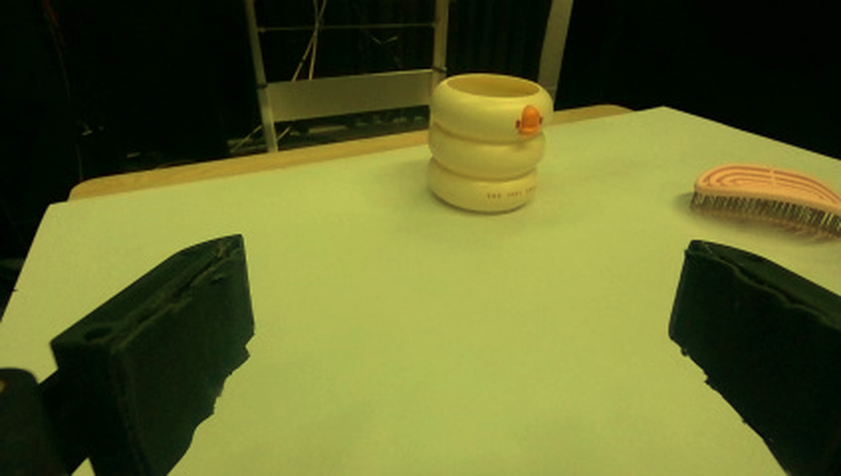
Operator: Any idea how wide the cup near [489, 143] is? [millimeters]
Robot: 96
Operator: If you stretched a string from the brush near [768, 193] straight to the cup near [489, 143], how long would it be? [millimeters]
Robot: 245
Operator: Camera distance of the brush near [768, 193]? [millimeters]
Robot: 362
